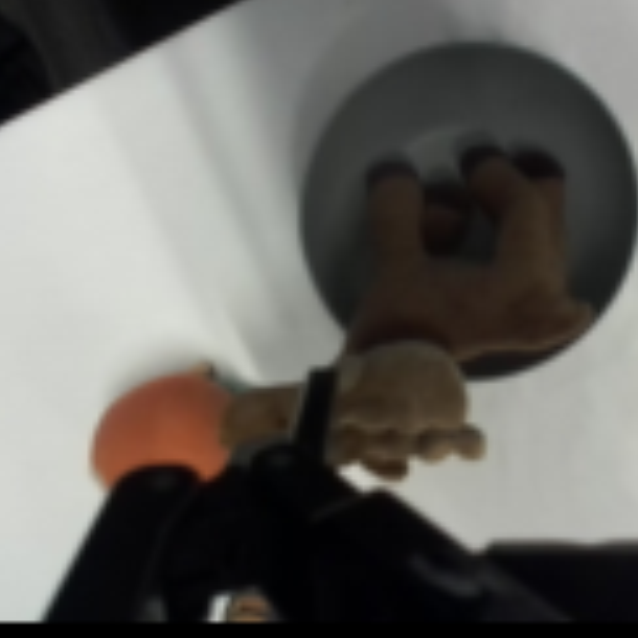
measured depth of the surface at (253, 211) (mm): 395
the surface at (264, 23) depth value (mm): 368
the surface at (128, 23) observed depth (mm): 1281
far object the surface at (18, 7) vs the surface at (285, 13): surface at (18, 7)
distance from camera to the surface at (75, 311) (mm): 426
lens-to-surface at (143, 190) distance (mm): 402
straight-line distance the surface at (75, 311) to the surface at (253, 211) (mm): 133
